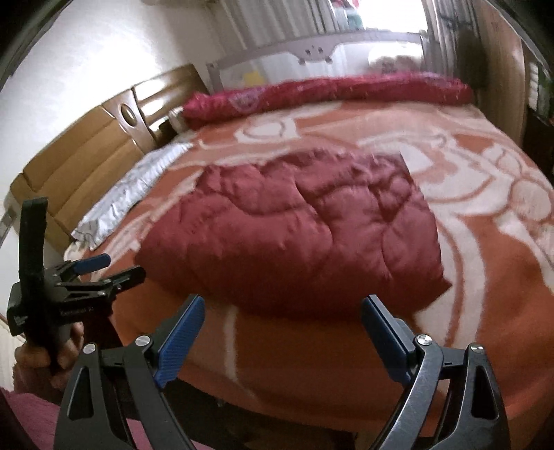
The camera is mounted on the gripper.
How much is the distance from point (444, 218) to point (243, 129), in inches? Approximately 36in
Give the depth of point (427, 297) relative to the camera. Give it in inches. Approximately 7in
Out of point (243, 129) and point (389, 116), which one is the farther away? Point (243, 129)
